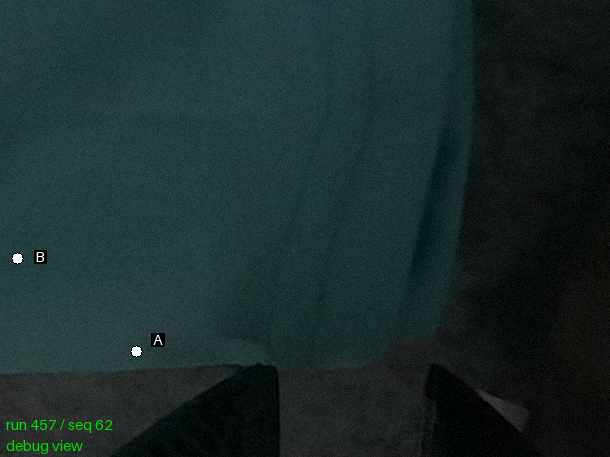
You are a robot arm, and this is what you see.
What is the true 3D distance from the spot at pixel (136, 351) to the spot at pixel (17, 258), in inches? 1.0 in.
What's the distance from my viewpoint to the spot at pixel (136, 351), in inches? 4.9 in.
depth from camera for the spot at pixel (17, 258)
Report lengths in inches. 4.7 in.
